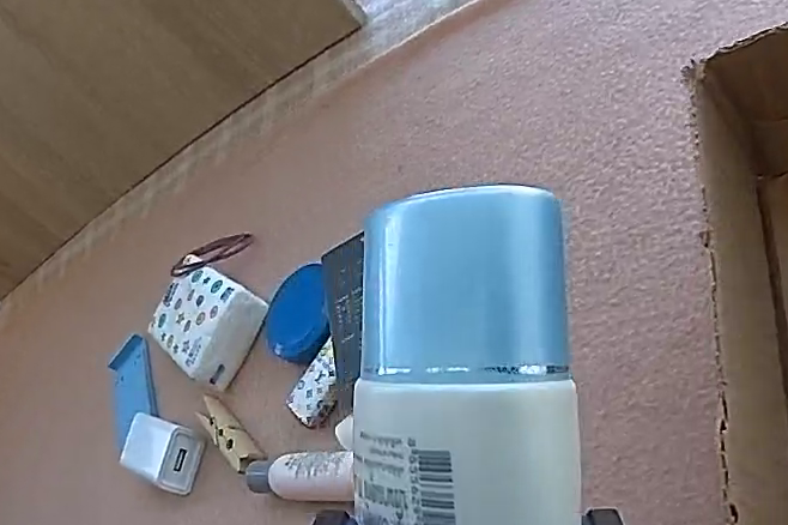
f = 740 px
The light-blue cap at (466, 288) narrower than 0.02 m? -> no
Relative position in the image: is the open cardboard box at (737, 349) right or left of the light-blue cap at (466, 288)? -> right
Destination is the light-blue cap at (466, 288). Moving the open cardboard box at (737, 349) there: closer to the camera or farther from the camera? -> closer
